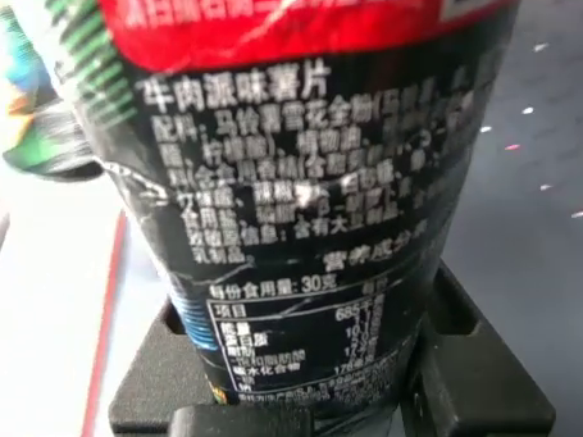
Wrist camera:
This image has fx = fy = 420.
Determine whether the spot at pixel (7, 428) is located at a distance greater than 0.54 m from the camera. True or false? False.
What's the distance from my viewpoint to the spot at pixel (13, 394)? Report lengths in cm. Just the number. 24.2
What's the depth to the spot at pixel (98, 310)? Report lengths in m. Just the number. 0.275
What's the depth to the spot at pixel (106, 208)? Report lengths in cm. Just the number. 34.8
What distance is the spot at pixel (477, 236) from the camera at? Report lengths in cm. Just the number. 29.7
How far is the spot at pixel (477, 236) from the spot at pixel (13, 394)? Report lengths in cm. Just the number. 31.5
